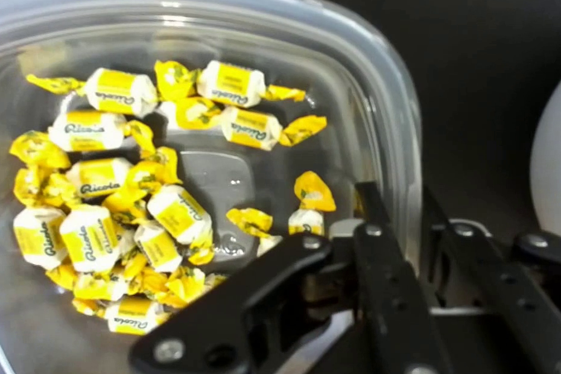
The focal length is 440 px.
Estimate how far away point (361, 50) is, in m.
0.15
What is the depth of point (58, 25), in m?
0.15
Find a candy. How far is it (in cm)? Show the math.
Pixel: (108, 238)
Opposite edges: (77, 207), (106, 270)
Span in the image = sqrt((106 - 77)**2 + (270 - 207)**2) = 69 px
Actual span ~ 2.8 cm
Depth = focal length * actual span / span in the image = 440 * 2.8 / 69 = 17.9 cm
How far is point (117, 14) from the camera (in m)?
0.15
